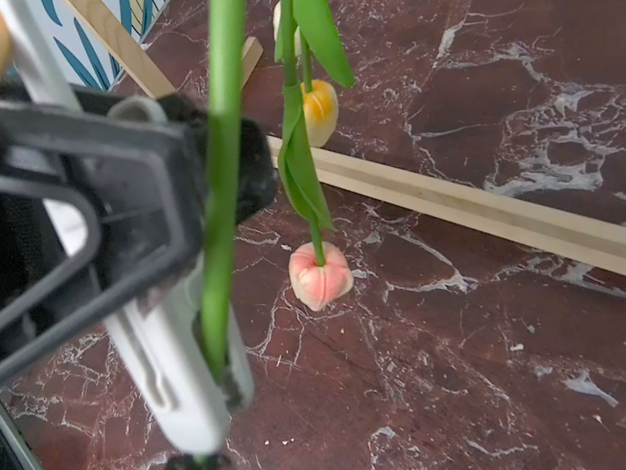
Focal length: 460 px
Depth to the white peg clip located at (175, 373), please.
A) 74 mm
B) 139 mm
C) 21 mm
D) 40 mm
A
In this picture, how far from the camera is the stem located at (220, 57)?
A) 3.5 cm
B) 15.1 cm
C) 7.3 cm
C
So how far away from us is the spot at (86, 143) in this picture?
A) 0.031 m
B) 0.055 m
B
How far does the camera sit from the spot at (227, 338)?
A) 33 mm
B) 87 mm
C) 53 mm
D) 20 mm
B
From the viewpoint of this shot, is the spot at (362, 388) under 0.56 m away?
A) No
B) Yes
B
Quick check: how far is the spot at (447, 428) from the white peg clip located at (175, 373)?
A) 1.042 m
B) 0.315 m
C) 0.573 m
B
